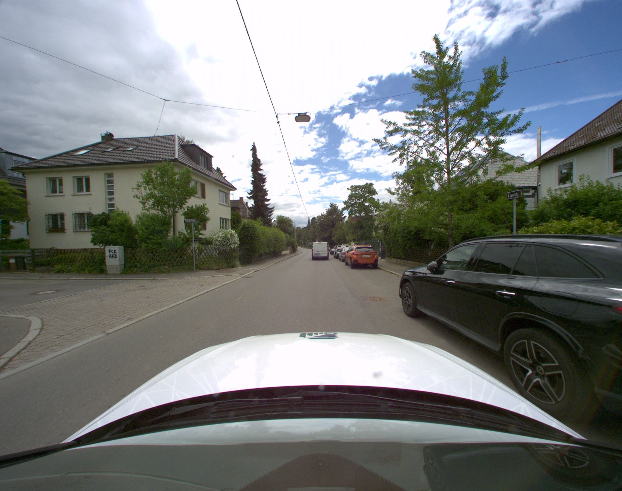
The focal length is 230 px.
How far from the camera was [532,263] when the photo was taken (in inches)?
95.9

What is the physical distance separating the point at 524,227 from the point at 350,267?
32.6 ft

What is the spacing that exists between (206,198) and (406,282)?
65.7ft

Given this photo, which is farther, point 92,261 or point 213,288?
point 92,261

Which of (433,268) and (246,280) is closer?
(433,268)

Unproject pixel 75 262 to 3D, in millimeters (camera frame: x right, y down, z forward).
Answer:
(-13395, 1028, 13008)

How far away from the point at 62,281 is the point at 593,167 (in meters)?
27.9

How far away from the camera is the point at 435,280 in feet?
12.8

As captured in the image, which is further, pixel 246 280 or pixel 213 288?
pixel 246 280

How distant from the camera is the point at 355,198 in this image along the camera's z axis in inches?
1668

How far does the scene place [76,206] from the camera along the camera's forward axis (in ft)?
56.8

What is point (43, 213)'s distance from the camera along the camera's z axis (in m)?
17.6

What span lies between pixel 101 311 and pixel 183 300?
6.11 feet

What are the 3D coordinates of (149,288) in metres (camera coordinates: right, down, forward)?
(-6.51, 1.71, 9.16)

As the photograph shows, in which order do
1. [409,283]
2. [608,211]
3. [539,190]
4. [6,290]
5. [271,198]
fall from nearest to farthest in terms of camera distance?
[409,283], [608,211], [6,290], [539,190], [271,198]

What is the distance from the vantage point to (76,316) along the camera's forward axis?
550 centimetres

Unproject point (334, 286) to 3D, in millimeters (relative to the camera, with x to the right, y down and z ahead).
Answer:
(725, 1554, 8647)

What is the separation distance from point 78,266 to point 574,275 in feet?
62.0

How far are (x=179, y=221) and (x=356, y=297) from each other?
1552cm

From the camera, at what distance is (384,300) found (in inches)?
254

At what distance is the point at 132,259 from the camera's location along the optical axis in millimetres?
12688

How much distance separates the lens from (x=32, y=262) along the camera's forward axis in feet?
43.6

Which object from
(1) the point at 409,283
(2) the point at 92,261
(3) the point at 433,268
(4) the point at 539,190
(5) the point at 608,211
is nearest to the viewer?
(3) the point at 433,268
